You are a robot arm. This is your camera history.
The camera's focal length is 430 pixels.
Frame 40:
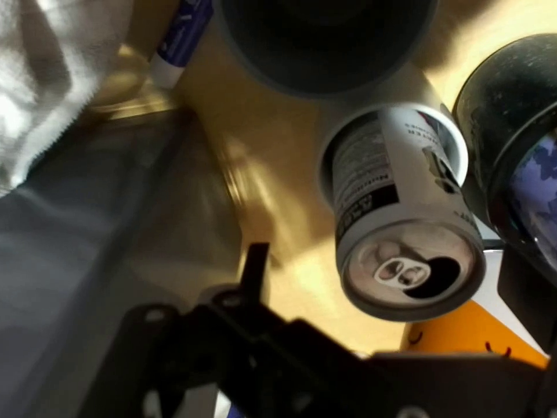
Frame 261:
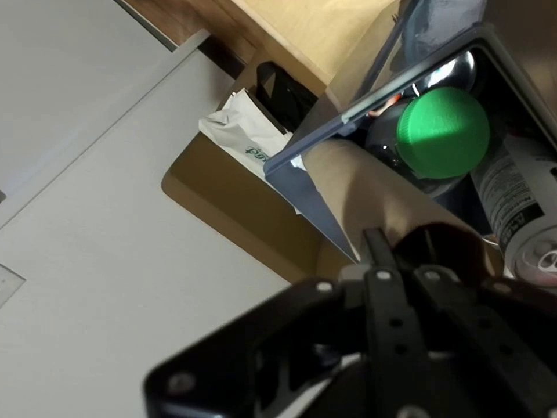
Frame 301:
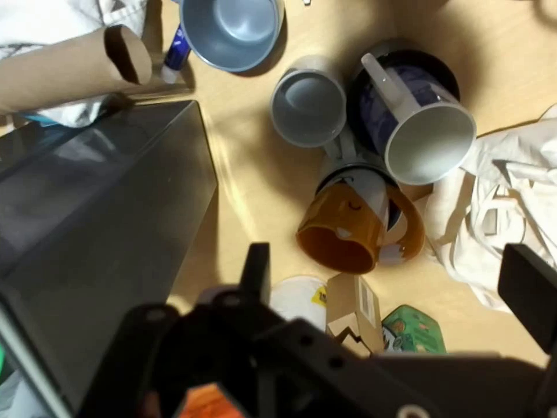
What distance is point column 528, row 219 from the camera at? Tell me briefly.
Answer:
Somewhere near 44.1 centimetres.
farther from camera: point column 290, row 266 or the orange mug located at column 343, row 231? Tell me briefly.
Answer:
Probably point column 290, row 266.
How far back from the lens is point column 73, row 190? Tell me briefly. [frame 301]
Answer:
Somewhere near 30.6 centimetres.
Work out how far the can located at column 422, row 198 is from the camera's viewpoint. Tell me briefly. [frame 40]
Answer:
About 17.1 centimetres from the camera.
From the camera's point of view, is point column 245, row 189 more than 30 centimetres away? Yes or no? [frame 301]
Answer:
Yes
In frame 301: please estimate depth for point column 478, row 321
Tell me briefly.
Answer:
Close to 63.5 centimetres.
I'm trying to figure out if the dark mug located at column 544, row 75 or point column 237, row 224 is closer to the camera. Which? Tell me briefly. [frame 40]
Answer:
The dark mug located at column 544, row 75 is closer.
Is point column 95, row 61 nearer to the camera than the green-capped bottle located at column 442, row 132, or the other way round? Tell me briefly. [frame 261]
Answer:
The green-capped bottle located at column 442, row 132, by the look of it.
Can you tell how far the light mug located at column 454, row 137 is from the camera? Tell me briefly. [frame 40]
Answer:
About 21.6 centimetres from the camera.
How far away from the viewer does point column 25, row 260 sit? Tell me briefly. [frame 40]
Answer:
Maybe 18.1 centimetres.
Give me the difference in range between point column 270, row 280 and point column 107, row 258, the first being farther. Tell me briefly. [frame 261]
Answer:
Approximately 20.1 centimetres.
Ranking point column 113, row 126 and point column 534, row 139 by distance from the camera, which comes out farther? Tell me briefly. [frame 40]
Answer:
I'd go with point column 113, row 126.
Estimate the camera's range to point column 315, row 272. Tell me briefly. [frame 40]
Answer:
It's about 38.4 centimetres away.
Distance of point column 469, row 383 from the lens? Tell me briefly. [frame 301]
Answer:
Its depth is about 8.5 centimetres.
